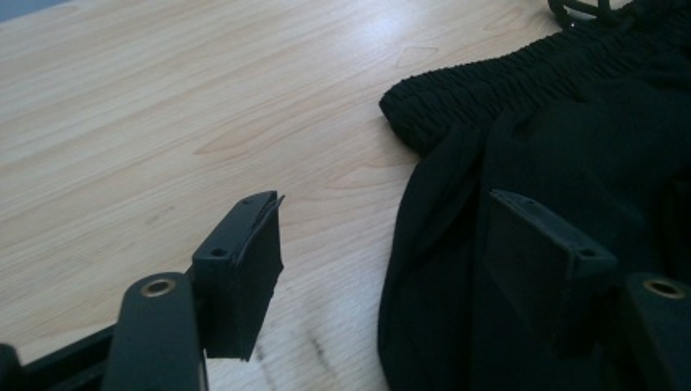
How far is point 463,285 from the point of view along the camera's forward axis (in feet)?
0.439

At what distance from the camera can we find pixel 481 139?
0.566 ft

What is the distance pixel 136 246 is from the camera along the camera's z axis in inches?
6.41

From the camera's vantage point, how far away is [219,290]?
0.070 meters

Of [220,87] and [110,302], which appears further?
[220,87]

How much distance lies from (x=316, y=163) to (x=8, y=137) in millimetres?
175

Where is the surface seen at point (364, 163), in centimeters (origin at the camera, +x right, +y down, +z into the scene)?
(0.9, -1.6, 18.1)

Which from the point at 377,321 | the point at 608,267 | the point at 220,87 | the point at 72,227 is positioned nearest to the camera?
the point at 608,267

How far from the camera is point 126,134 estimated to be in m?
0.195

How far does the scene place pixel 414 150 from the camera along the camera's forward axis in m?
0.183

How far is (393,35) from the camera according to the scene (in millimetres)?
229

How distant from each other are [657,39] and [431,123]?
15.2 cm

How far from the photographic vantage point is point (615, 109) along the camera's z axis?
0.181 m

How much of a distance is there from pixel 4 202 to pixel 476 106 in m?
0.246

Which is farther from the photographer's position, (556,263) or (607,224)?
(607,224)

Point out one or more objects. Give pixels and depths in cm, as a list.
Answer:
- shorts (572, 123): 17.3 cm

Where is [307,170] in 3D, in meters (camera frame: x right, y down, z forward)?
(-0.020, -0.013, 0.180)
